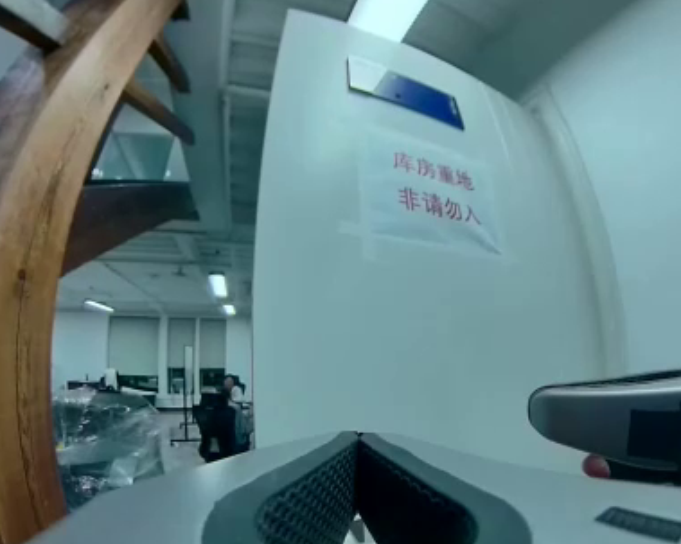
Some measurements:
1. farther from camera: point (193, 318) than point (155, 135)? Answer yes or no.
yes
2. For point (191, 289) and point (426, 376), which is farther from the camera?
point (191, 289)
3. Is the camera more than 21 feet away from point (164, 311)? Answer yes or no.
no
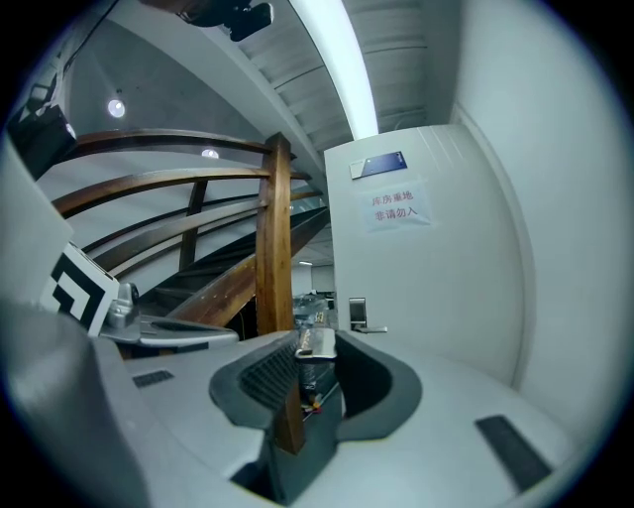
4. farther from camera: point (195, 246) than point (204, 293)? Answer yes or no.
yes
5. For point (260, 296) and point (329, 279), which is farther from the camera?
point (329, 279)
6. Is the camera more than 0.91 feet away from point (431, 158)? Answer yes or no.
yes
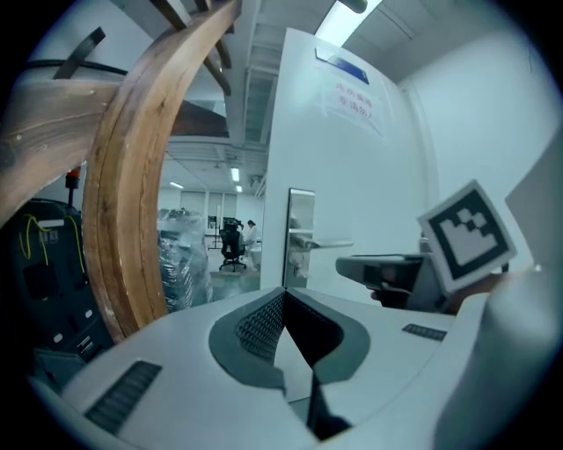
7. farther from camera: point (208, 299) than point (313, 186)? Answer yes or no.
yes
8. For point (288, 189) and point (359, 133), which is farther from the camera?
point (359, 133)
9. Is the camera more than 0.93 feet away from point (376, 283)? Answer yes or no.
no
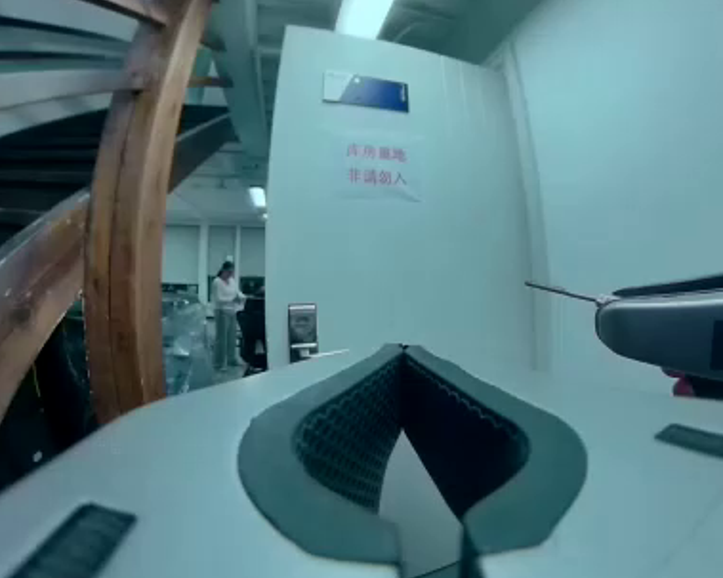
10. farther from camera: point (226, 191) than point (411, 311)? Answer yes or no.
yes
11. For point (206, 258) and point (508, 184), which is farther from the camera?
point (206, 258)
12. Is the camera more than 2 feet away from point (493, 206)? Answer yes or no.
yes
